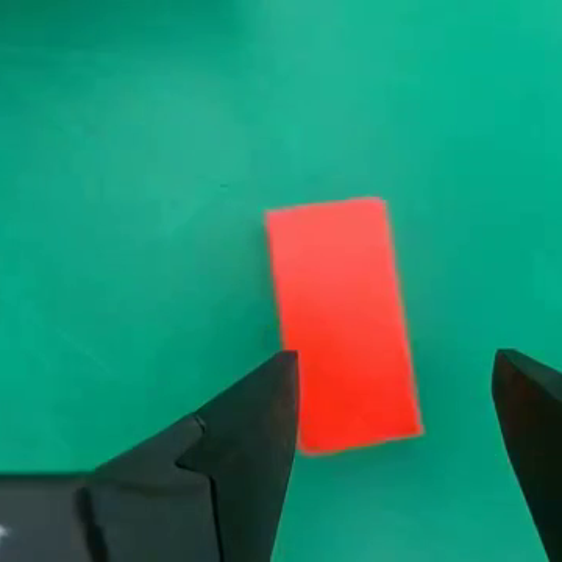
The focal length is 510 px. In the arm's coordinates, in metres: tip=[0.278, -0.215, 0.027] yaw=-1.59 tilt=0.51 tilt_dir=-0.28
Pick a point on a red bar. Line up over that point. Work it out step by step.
Red bar: pixel (342, 323)
Going straight down, the gripper lands at: (389, 370)
Gap right in the picture ≈ -0.011 m
Gap up in the picture ≈ 0.011 m
Picture right, in the arm's axes = (cos(yaw), sin(yaw)) = (cos(-1.59), sin(-1.59)) = (-0.019, -1.000)
Picture up, in the arm's axes = (-sin(yaw), cos(yaw)) = (1.000, -0.019)
Move = gap right × picture right + gap up × picture up = -0.011 × (-0.019, -1.000) + 0.011 × (1.000, -0.019) = (0.011, 0.011) m
New position = tip + move = (0.278, -0.215) + (0.011, 0.011) = (0.289, -0.204) m
Length of the move = √(0.011² + 0.011²) = 0.016 m
Lined up already (within 0.02 m)? 0.016 < 0.02, so yes
